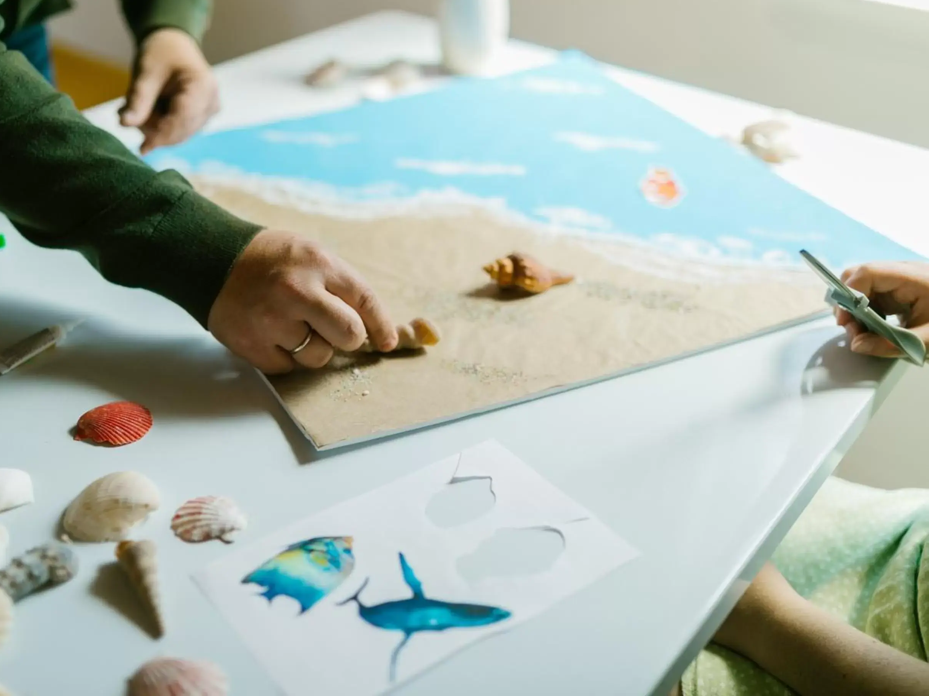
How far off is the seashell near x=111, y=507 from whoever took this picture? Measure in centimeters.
about 81.9 centimeters

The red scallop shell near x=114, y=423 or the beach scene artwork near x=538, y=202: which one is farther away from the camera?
the beach scene artwork

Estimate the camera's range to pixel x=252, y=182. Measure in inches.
about 47.2 inches

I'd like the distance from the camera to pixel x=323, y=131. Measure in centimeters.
about 130.4 centimeters

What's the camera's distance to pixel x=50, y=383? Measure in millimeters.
about 947 millimeters

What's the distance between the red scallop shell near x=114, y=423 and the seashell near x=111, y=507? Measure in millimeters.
about 89 millimeters

